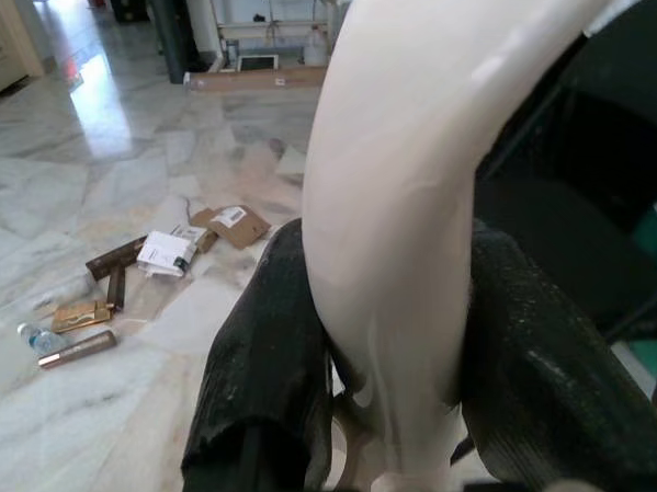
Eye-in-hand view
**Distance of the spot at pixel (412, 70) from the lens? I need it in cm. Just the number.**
6.2

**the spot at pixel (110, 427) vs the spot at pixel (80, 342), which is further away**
spot at pixel (80, 342)

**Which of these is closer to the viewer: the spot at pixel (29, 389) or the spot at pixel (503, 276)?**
spot at pixel (503, 276)

